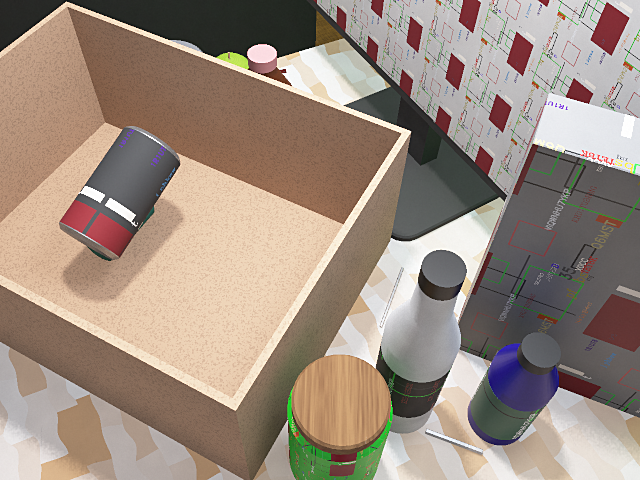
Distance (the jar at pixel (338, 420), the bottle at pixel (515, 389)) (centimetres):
15.0
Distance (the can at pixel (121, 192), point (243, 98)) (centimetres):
15.5
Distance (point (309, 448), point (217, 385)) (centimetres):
17.2
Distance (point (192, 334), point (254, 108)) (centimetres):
23.7
